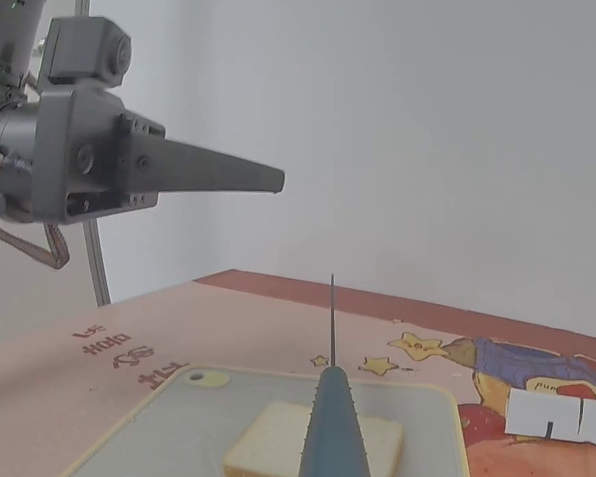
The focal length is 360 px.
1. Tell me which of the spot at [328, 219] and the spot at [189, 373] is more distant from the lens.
the spot at [328, 219]
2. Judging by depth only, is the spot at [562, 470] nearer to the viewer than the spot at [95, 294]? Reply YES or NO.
YES
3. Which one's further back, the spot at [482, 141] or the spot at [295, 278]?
the spot at [295, 278]
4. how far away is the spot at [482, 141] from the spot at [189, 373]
approx. 46.1 centimetres
